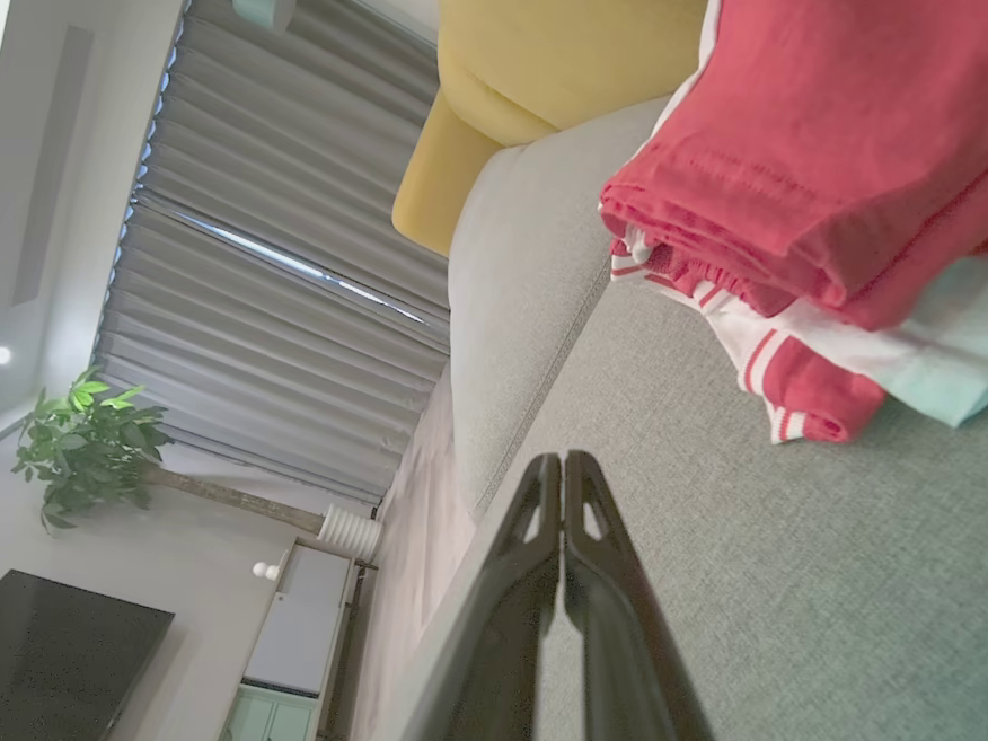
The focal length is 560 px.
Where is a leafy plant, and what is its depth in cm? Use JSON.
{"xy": [91, 435], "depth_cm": 283.9}
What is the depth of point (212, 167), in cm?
317.2
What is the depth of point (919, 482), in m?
0.138
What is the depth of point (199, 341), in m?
3.536
